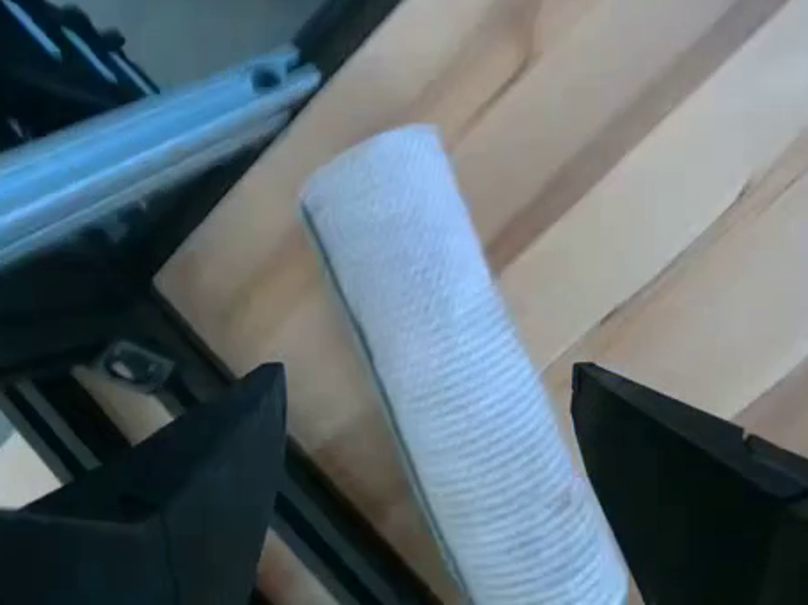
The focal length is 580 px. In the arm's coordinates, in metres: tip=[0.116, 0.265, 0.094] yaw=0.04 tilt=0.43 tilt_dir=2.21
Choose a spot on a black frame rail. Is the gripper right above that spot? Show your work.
Black frame rail: at (0, 361)
Spot straight below the gripper: (473, 350)
Gap right in the image ~ -0.128 m
Gap up in the image ~ -0.002 m
Image right, in the arm's axes = (cos(yaw), sin(yaw)) = (cos(0.04), sin(0.04)) = (0.999, 0.040)
Image up, in the arm's axes = (-sin(yaw), cos(yaw)) = (-0.040, 0.999)
Move = gap right * image right + gap up * image up = -0.128 * (0.999, 0.040) + (-0.002) * (-0.040, 0.999) = (-0.128, -0.007) m
Goal = tip + move = (0.116, 0.265) + (-0.128, -0.007) = (-0.012, 0.258) m
Length of the move = sqrt((-0.128)**2 + (-0.007)**2) = 0.128 m
Lined up (within 0.02 m)? 0.128 >= 0.02, so no
